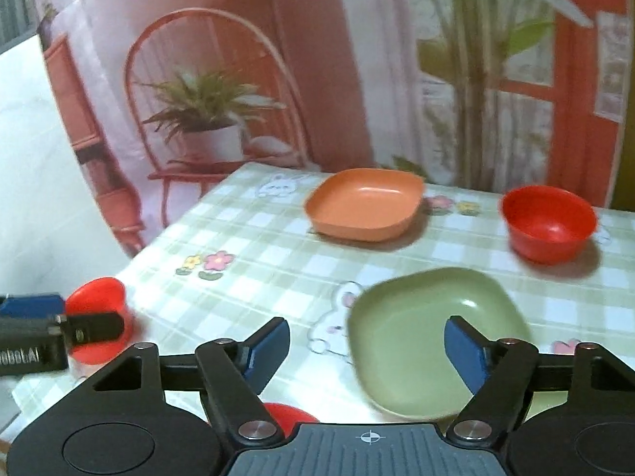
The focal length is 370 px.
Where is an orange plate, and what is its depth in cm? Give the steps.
Pixel: (364, 205)
Edges: (307, 199), (418, 209)
Size in the image = √((418 - 307)² + (209 - 199)²) = 111 px
True size ≈ 15.0 cm
Depth = focal length · true size / size in the image = 370 · 15.0 / 111 = 50.0 cm
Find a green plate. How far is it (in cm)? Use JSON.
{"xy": [397, 320], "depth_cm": 33.5}
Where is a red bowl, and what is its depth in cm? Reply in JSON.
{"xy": [550, 223], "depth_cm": 41.6}
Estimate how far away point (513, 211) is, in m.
0.415
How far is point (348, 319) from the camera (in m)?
0.313
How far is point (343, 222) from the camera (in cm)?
48.4
